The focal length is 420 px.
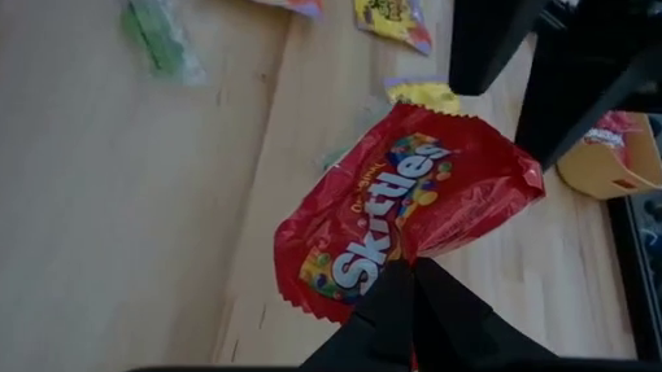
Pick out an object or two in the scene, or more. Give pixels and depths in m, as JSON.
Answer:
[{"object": "red packet", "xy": [397, 208], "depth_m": 0.118}]

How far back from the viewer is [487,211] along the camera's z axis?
109mm

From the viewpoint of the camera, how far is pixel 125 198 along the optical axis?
0.206 m

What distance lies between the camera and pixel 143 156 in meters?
0.218

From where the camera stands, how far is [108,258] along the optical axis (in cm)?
19.2

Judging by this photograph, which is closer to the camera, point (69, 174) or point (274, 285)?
point (69, 174)

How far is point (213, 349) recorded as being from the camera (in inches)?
7.78

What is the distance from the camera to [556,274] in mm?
351

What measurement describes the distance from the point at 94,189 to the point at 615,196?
1.496 ft

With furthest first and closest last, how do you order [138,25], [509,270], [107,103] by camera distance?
1. [509,270]
2. [138,25]
3. [107,103]

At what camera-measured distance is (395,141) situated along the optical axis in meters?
0.135

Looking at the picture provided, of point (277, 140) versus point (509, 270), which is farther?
point (509, 270)

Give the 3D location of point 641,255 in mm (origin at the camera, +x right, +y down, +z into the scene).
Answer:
(319, 71, 406)

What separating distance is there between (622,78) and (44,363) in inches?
9.38

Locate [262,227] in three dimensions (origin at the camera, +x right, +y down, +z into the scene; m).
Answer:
(-0.037, 0.023, 0.234)

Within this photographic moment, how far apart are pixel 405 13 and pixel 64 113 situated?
0.278 metres

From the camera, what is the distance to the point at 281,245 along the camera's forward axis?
0.440ft

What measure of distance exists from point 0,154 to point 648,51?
0.843 feet
